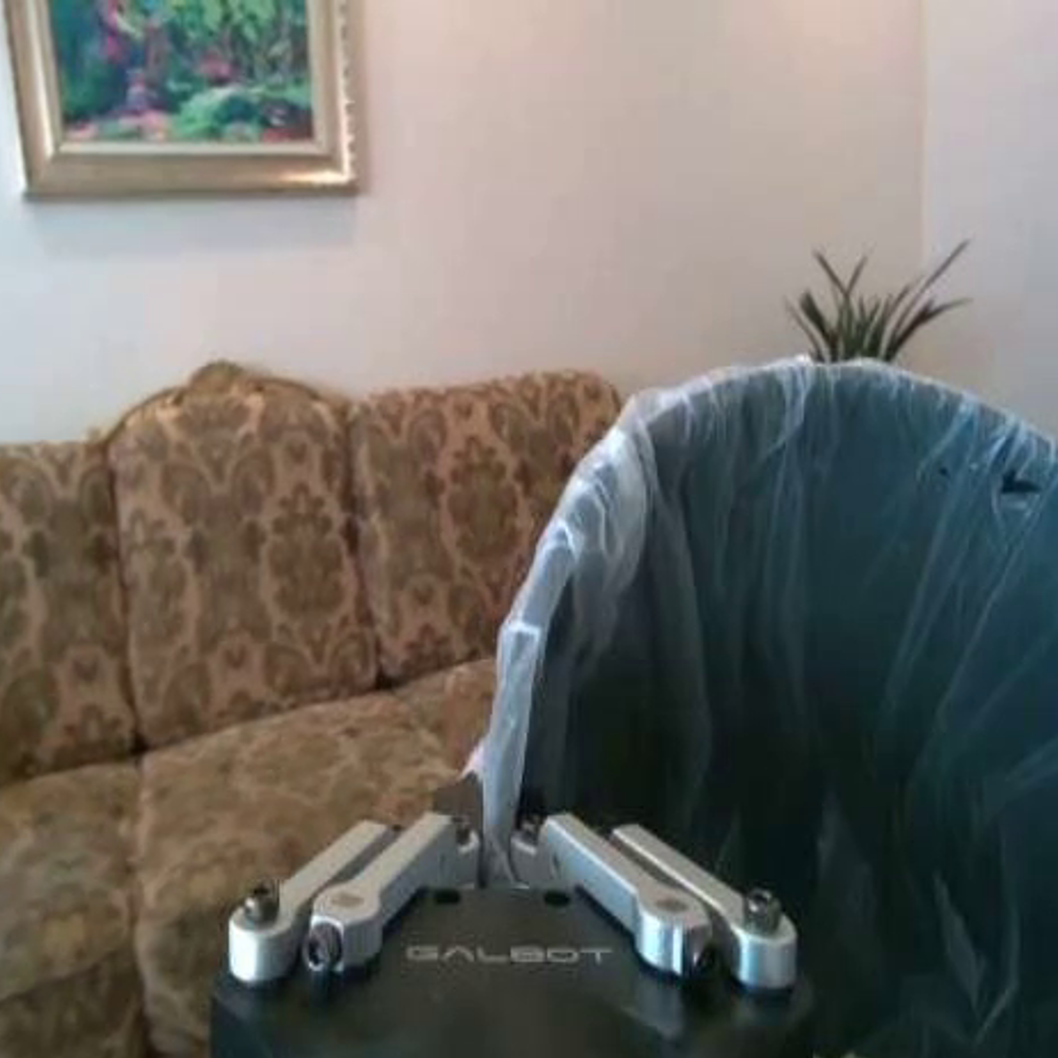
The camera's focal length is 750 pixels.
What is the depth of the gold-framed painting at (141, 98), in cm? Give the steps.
True size: about 77.5 cm
Edges: (17, 98), (353, 98)
Size in pixels = 353 - 17 = 336 px
Distance = focal length * true size / size in pixels = 750 * 77.5 / 336 = 173.0 cm
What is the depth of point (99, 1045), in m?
0.994
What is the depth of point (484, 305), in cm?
212.3
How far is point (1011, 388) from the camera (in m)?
2.534
